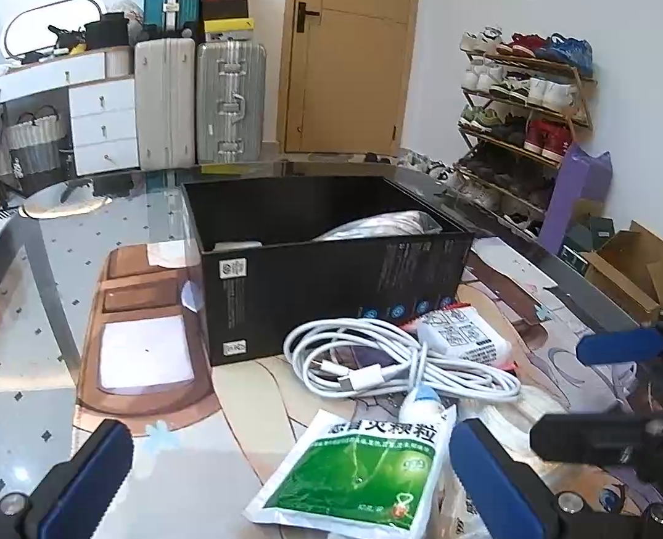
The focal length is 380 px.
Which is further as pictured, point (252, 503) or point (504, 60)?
point (504, 60)

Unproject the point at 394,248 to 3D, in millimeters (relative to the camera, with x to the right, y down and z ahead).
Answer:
(37, -13, 219)

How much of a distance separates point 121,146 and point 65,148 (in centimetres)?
33.4

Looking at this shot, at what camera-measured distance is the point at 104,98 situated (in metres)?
1.487

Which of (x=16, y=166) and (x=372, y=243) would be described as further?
(x=16, y=166)

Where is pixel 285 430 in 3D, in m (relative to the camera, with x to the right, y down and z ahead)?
(-0.022, 0.080, 0.177)

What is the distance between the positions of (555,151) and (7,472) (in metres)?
1.753

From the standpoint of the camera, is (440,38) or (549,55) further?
(440,38)

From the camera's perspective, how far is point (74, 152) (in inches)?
61.44

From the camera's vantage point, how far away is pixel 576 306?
33.7cm

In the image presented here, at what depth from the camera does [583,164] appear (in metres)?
1.196

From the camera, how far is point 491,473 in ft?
0.262

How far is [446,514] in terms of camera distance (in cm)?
13.9

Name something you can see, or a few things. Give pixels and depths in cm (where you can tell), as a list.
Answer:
- white cable (388, 364)
- silvery bag (385, 226): 22.7 cm
- green pouch (354, 472): 13.0 cm
- black box (326, 259): 20.2 cm
- white packet (465, 333): 22.9 cm
- tabletop (5, 370): 17.3 cm

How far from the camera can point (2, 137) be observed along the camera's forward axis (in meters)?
1.488

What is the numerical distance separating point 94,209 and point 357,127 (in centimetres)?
242.5

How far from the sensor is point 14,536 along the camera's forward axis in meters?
0.037

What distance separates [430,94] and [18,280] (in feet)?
8.557
